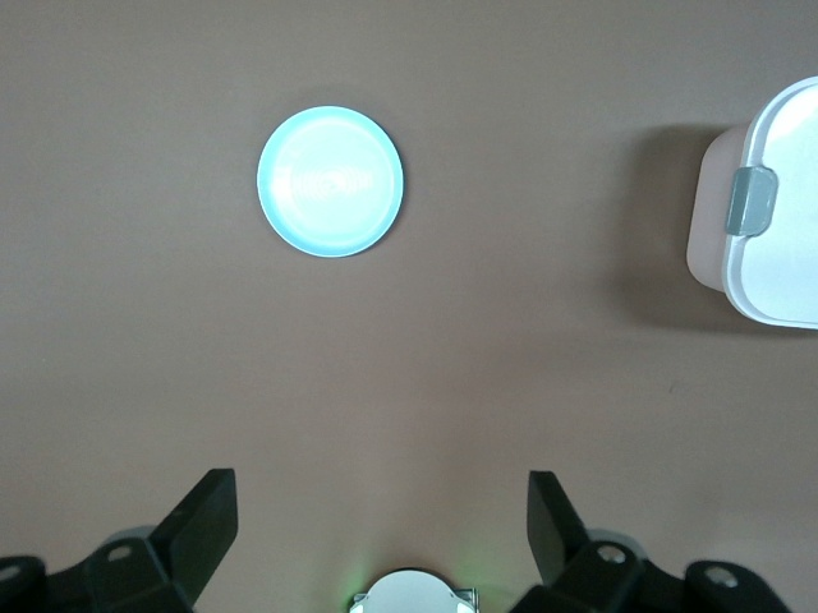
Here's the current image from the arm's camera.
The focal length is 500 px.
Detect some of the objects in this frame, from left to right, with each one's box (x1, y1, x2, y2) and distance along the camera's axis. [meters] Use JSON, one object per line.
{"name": "light blue round lid", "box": [257, 106, 404, 257], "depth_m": 0.632}
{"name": "white plastic food container", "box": [688, 77, 818, 328], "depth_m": 0.483}

